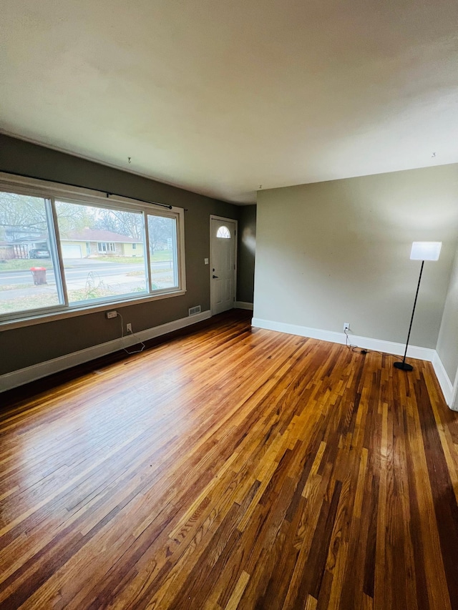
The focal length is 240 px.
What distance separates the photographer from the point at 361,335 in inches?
147

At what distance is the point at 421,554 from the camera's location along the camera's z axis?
3.96 ft

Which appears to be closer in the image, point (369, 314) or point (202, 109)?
point (202, 109)

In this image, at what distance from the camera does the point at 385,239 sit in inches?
134

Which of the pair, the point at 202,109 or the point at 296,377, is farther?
the point at 296,377

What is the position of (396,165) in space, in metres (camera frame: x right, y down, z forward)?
(2.07, -1.73, 3.01)

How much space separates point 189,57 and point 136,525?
2619 mm

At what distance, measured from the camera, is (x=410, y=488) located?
5.11ft

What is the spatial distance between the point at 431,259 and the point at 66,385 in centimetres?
434

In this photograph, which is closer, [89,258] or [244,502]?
[244,502]

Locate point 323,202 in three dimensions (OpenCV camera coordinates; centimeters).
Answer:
(146, -159, 377)

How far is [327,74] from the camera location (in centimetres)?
147

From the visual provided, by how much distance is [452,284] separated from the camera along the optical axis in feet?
9.59

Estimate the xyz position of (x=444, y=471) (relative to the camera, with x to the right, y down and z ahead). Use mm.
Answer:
(1495, 1159, 1686)

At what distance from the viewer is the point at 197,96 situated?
5.58 feet

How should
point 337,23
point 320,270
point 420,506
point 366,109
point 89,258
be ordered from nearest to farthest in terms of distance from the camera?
1. point 337,23
2. point 420,506
3. point 366,109
4. point 89,258
5. point 320,270

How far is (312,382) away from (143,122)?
10.1 ft

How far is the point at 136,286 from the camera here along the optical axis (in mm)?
3906

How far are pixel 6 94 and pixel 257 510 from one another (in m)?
3.21

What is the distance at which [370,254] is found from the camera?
11.6 ft

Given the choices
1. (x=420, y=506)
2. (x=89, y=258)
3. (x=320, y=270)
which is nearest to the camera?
(x=420, y=506)

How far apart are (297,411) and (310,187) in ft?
10.9

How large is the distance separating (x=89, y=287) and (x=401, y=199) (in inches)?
171
